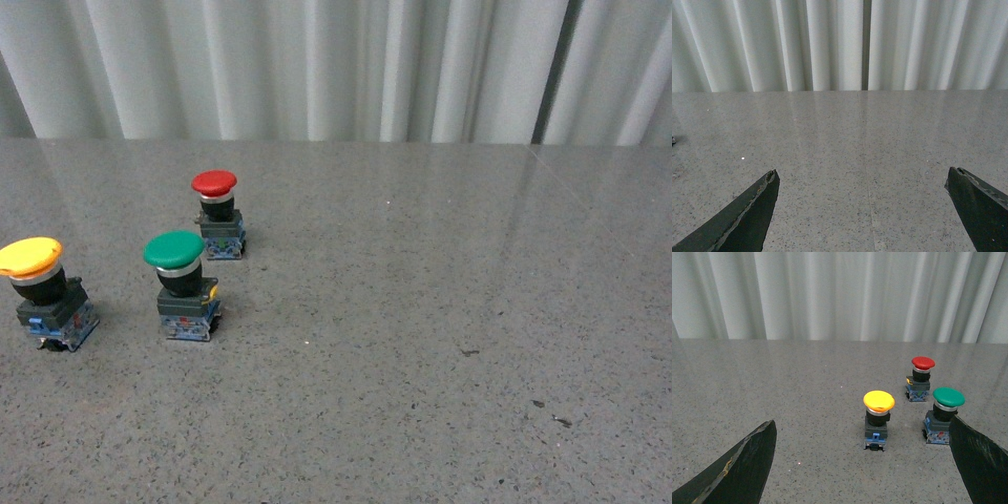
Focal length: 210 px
Prompt: The green button located at 947,397, left or right of the fingertips, and how much? Use a full sentence.
Response: Measured left/right from the fingertips, the green button located at 947,397 sits 12.7 centimeters right.

Prompt: Estimate depth: the green button located at 947,397. Use a full sentence.
Response: The green button located at 947,397 sits 26.4 centimeters from the camera.

